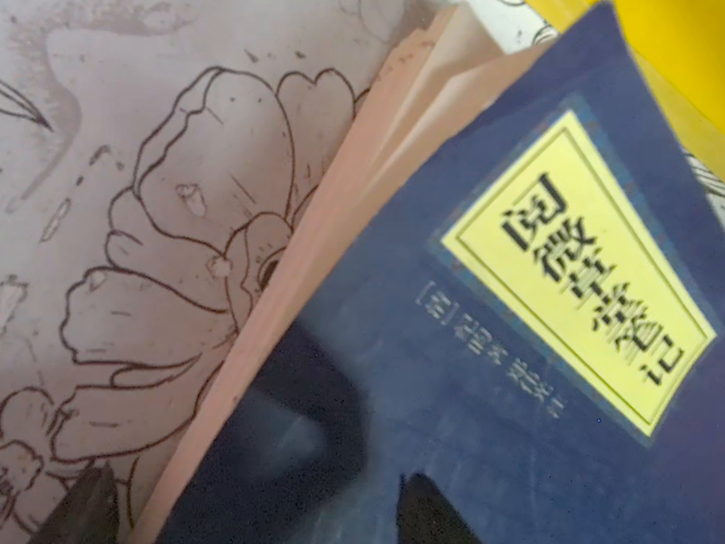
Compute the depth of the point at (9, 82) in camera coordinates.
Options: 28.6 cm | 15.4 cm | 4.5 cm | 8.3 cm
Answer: 8.3 cm
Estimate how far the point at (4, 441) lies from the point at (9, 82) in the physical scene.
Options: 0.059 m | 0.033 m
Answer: 0.059 m
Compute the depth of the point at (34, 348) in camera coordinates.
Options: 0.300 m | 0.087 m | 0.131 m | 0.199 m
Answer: 0.087 m
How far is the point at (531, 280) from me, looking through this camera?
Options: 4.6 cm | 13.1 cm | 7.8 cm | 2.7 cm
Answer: 13.1 cm
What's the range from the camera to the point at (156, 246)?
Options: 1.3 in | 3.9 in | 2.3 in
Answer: 3.9 in
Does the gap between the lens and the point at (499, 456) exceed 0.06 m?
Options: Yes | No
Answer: Yes
